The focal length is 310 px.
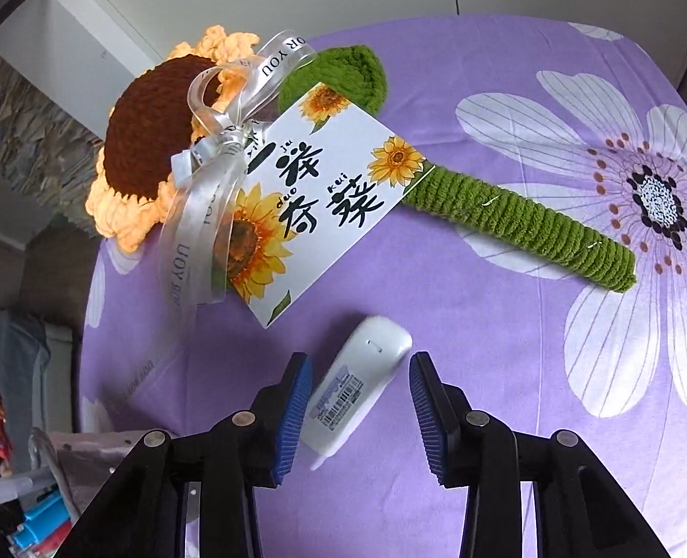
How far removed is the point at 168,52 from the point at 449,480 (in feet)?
2.24

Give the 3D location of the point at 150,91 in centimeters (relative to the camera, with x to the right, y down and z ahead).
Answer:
(-14.2, -13.4, 16.0)

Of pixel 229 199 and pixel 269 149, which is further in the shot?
pixel 269 149

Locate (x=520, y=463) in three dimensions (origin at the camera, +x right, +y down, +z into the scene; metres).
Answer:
(0.045, 0.049, 0.060)

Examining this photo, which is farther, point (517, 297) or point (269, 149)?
point (269, 149)

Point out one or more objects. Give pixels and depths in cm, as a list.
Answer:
- crocheted sunflower (148, 143): 16.7 cm
- white correction-tape dispenser (356, 391): 12.1 cm
- purple tablecloth (490, 339): 12.5 cm
- printed card (314, 198): 14.3 cm

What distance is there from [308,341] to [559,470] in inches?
4.91

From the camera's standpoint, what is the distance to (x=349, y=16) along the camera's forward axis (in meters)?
0.35

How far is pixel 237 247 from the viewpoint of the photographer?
15.2 cm

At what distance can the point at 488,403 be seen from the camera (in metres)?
0.12

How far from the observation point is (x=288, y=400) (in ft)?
0.29

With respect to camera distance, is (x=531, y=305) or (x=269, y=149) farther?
(x=269, y=149)

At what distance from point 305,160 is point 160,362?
0.16m

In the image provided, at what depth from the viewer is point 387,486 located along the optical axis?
0.393 feet

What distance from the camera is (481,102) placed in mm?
160

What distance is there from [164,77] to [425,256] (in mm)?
222

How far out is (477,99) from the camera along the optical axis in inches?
6.37

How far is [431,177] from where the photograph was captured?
12.7cm
